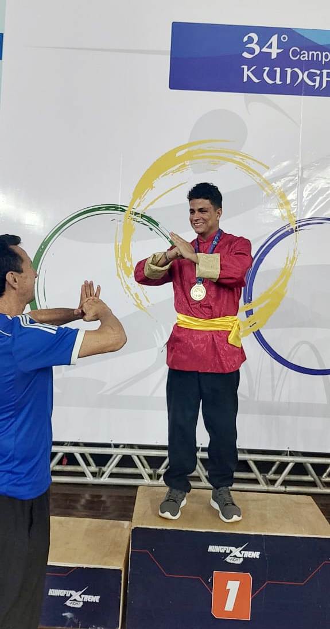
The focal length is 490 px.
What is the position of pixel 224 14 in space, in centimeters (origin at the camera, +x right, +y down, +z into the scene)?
(39, -194, 313)

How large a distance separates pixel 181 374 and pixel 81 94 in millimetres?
2077

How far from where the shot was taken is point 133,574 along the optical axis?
1930 millimetres

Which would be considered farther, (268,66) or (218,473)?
(268,66)

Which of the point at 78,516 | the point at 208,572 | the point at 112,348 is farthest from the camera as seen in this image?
the point at 78,516

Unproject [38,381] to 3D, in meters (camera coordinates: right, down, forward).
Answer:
(-0.37, 0.20, 1.43)

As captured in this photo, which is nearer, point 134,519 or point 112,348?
point 112,348

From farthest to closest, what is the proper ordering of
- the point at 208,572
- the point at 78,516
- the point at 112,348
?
the point at 78,516 > the point at 208,572 > the point at 112,348

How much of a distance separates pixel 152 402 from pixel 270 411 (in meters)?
0.78

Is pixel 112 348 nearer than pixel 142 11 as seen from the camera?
Yes

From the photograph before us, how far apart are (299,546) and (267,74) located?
276 centimetres

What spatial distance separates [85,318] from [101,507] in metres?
1.93

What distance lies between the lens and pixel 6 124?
10.5ft

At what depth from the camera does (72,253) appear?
3252mm

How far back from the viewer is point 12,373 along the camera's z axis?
1.34 meters

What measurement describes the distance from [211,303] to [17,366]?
3.28ft

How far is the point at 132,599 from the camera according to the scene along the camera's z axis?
1922 mm

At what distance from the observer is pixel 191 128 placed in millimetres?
3176

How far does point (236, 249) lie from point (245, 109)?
60.3 inches

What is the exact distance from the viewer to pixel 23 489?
1376 mm

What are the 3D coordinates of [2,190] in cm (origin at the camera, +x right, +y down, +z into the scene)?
(-108, -82, 323)

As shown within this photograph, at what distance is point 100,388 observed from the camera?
3.25m

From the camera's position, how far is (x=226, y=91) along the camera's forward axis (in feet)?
10.3
